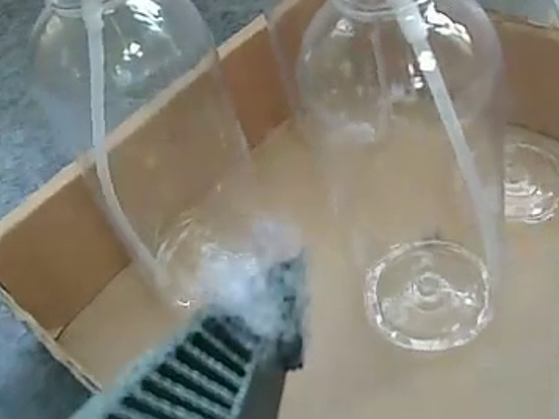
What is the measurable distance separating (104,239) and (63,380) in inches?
1.60

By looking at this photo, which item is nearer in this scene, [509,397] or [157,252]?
[509,397]

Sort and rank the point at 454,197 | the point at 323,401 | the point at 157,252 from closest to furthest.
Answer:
the point at 454,197, the point at 323,401, the point at 157,252

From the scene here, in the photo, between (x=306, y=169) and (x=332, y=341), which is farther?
(x=306, y=169)

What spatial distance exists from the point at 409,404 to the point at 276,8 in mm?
115

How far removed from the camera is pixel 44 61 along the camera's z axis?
0.16 metres

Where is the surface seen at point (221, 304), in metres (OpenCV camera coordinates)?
(-0.009, 0.015, 0.112)

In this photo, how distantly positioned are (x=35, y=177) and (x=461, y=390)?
17.5 centimetres

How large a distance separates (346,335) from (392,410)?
0.97 inches

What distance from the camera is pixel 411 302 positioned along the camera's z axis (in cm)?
19.4

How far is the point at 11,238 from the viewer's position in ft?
0.63

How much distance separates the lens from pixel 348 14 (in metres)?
0.12

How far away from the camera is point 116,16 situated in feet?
0.49

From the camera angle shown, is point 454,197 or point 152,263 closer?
point 454,197

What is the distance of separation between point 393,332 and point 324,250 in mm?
36

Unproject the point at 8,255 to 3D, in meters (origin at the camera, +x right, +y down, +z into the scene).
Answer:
(-0.071, 0.012, 0.193)

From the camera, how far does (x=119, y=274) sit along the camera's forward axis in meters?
0.22

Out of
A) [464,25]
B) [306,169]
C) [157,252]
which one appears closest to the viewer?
[464,25]

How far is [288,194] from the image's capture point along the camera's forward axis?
0.23m

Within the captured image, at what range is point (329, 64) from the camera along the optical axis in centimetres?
13.1

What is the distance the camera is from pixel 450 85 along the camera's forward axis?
134mm

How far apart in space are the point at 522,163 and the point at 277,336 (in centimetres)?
13.2

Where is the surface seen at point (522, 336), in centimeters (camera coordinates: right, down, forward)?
(6.3, 3.3, 18.1)
